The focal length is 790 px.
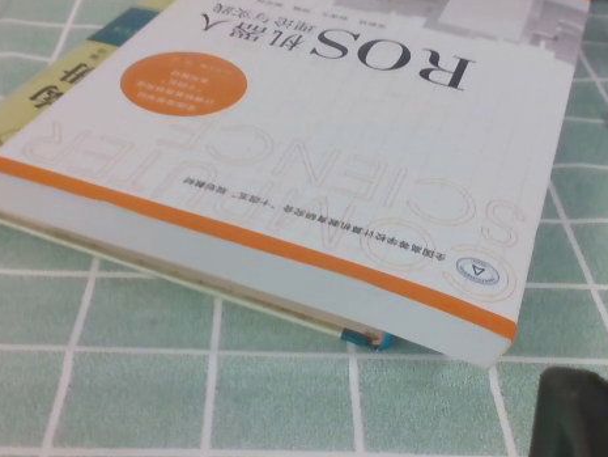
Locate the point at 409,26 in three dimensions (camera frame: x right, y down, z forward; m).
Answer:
(0.052, -0.099, 0.397)

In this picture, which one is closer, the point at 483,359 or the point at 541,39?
the point at 483,359

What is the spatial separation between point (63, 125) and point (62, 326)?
0.270 ft

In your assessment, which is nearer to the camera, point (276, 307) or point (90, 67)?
point (276, 307)

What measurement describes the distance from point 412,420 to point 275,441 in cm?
4.3

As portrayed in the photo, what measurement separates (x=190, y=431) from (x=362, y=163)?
0.117m

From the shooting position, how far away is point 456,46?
0.381 meters

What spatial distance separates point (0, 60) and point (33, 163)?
0.158m

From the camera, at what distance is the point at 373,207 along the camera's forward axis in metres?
0.275

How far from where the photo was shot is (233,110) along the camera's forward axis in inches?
12.90

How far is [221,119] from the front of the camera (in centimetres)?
32.0

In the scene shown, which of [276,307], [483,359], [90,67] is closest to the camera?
[483,359]

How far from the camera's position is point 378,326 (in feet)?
0.825

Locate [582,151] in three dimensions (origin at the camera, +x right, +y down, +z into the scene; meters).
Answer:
(0.128, -0.036, 0.370)

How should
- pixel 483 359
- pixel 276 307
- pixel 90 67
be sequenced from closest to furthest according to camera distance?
1. pixel 483 359
2. pixel 276 307
3. pixel 90 67

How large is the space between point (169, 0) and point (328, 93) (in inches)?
5.01

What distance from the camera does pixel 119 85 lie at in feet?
1.117

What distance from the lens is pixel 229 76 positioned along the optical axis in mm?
350

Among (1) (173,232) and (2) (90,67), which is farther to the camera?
(2) (90,67)

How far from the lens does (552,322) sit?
11.09 inches

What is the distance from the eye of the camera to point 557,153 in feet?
1.202

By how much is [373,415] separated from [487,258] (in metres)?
0.062

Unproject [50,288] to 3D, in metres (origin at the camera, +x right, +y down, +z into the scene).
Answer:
(-0.094, 0.022, 0.295)
